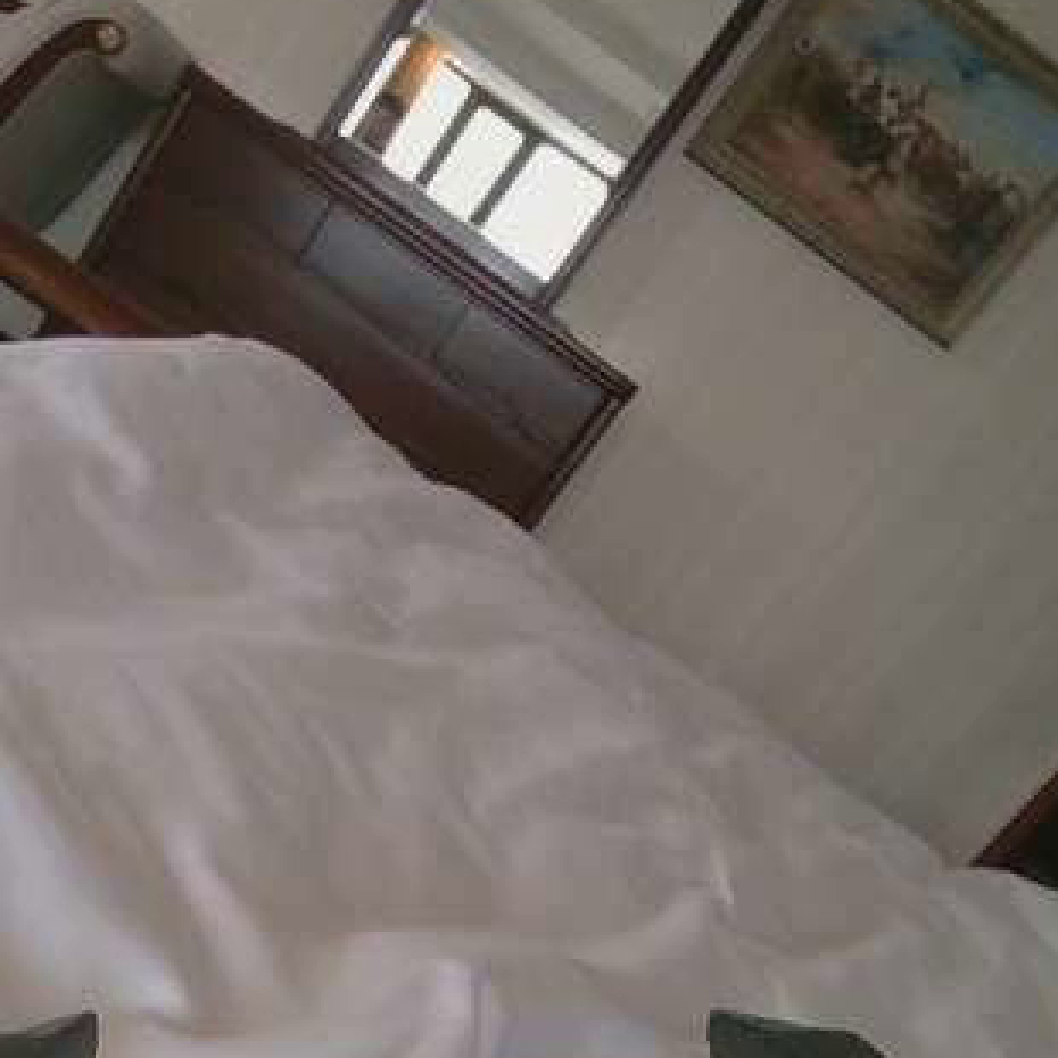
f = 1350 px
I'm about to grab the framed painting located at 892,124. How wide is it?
Around 0.80 meters.

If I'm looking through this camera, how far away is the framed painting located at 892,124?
Around 3.13 meters.

